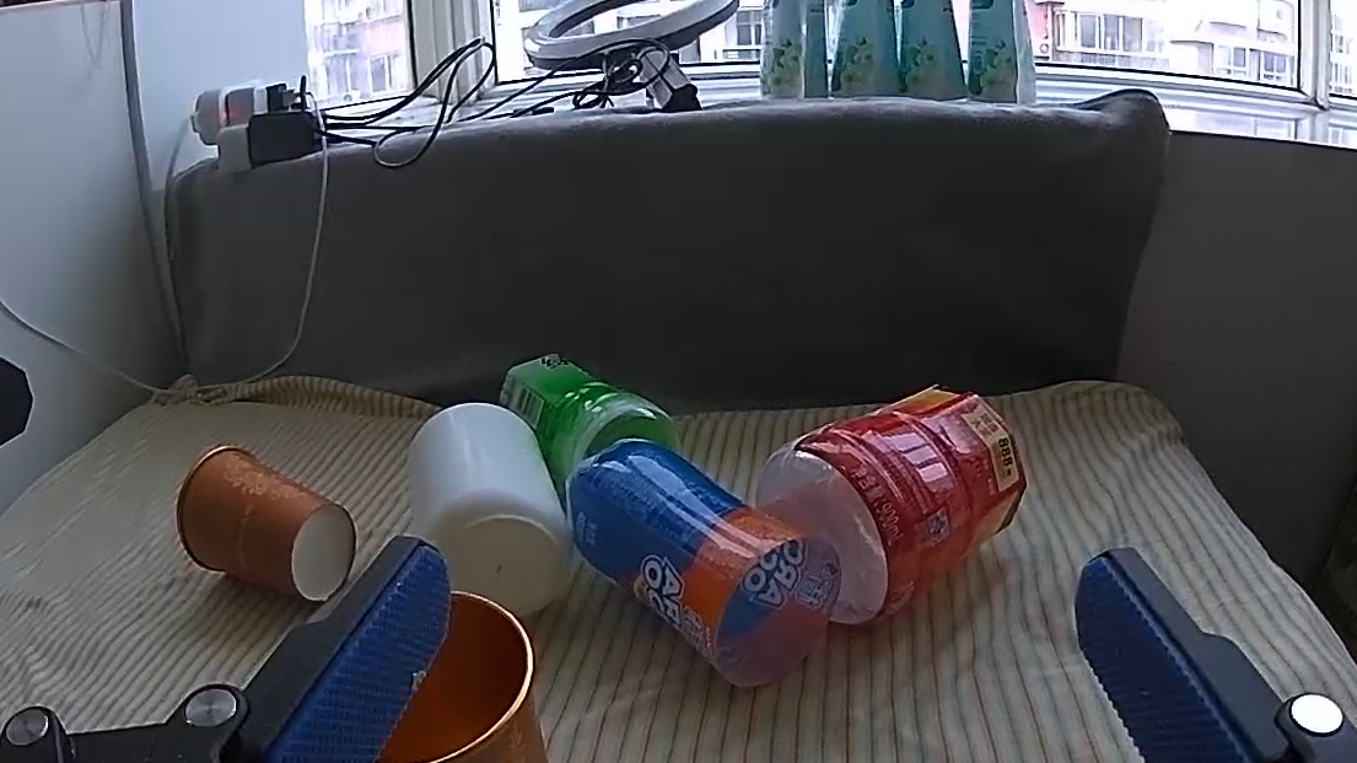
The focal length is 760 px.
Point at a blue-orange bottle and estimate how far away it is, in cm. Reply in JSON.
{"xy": [749, 586], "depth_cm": 25.6}
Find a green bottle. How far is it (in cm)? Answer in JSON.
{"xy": [579, 414], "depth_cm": 37.8}
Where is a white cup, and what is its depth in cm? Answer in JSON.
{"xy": [483, 492], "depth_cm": 29.6}
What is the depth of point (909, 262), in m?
0.503
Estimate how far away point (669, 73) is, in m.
0.560
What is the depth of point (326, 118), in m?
0.563
